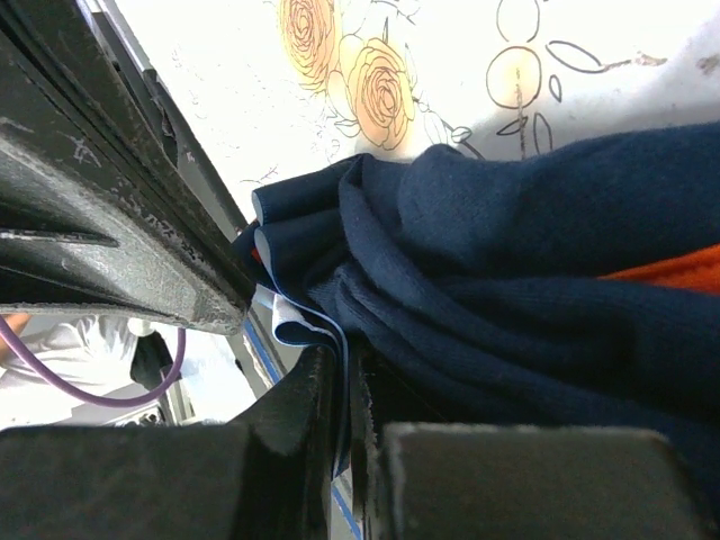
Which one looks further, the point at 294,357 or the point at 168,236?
the point at 294,357

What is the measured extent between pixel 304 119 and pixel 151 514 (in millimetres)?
148

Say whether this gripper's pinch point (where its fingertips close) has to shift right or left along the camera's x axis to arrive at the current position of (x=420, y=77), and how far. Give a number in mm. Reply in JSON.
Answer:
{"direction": "right", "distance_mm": 19}

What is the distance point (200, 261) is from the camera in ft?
0.342

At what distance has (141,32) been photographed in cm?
31.9

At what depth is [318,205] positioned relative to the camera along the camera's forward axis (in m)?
0.127

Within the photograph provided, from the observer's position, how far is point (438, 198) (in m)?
0.086

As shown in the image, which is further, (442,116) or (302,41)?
(302,41)

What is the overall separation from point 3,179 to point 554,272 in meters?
0.097

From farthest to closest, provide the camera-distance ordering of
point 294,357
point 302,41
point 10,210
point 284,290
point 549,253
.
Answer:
1. point 294,357
2. point 302,41
3. point 284,290
4. point 10,210
5. point 549,253

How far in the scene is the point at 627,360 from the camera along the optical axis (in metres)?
0.062

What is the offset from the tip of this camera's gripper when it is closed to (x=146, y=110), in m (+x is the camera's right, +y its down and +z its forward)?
(-0.151, -0.136, 0.202)

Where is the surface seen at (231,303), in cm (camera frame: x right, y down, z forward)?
(-2.9, 0.8, 11.0)

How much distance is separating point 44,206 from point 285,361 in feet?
0.589

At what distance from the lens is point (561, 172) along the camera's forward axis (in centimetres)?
6.6

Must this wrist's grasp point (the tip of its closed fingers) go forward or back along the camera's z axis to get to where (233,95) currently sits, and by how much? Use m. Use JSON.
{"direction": "forward", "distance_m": 0.061}

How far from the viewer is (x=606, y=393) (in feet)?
0.210

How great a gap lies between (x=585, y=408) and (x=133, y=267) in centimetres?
8.9

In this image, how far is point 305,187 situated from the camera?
126mm

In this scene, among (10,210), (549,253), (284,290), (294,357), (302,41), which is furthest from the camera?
(294,357)

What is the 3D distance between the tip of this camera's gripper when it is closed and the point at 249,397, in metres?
0.231

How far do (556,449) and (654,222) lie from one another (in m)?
0.038

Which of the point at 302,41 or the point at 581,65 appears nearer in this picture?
the point at 581,65

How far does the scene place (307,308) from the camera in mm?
120

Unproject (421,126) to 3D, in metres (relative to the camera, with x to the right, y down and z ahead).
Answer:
(0.014, -0.034, 0.115)

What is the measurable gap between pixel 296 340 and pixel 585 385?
0.247 feet

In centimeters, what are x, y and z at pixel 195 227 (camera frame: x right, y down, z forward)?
(-3.6, -0.9, 10.5)
